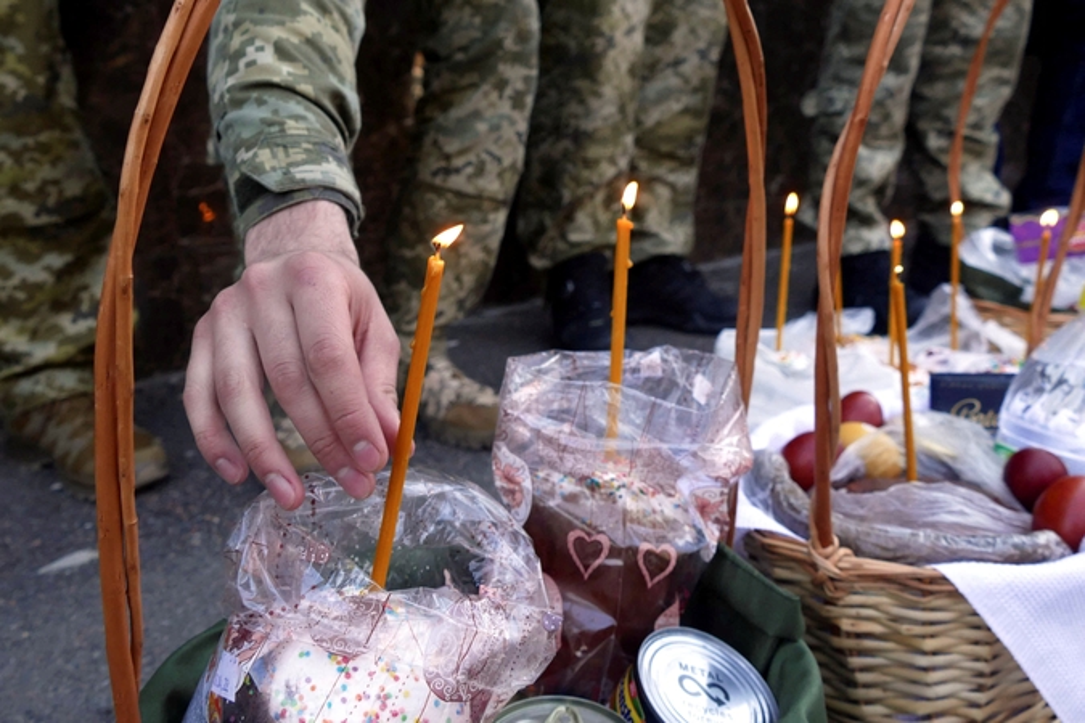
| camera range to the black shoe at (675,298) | 1.79 m |
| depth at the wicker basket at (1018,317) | 1.61 m |
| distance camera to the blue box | 1.16 m |
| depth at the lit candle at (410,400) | 0.71 m |
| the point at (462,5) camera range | 1.36 m |
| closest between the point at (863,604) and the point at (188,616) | The point at (863,604) |
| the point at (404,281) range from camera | 1.41 m |
